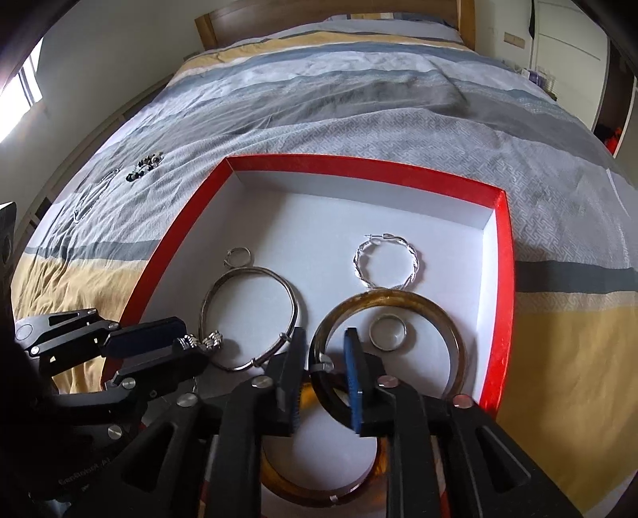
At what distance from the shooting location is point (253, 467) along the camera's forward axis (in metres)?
0.045

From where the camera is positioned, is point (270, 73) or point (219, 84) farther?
point (219, 84)

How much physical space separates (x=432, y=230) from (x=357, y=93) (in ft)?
0.842

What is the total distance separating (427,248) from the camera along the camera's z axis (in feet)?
0.468

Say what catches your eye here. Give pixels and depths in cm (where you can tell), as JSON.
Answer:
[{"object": "twisted silver hoop", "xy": [414, 258]}, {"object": "silver bangle", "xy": [287, 286]}, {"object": "red box", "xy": [503, 279], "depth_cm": 9.6}, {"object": "thin chain", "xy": [94, 197]}, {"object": "amber bangle", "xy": [438, 315]}]

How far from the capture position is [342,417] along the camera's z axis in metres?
0.091

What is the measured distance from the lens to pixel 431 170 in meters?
0.125

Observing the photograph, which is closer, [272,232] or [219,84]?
[272,232]

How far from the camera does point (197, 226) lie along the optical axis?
166mm

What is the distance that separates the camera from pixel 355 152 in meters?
0.199

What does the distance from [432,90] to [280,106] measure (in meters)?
0.228

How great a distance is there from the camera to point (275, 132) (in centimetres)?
24.9

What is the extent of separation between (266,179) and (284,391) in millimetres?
159

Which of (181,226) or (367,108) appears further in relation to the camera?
(367,108)

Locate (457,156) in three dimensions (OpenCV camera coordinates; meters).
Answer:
(0.116, -0.101, 0.175)

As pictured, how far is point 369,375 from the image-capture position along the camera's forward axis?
0.084 m

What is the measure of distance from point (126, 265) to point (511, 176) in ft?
1.194

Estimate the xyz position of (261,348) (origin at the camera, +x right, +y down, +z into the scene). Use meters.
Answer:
(-0.036, 0.044, 0.132)
